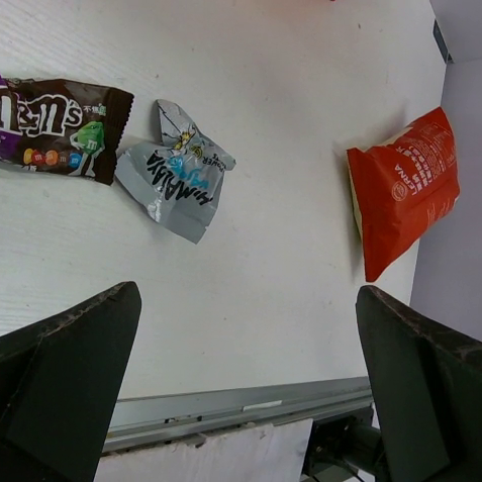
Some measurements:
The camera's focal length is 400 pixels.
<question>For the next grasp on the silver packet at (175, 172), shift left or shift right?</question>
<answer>Left.</answer>
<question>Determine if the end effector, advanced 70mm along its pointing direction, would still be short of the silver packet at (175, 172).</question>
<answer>Yes.</answer>
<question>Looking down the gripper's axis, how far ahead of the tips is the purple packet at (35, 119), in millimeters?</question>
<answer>104mm.</answer>
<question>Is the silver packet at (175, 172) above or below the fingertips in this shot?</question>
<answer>Above.</answer>
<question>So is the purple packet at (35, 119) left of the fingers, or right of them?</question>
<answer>Left.</answer>
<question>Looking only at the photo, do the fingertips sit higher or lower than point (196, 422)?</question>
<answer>Higher.</answer>
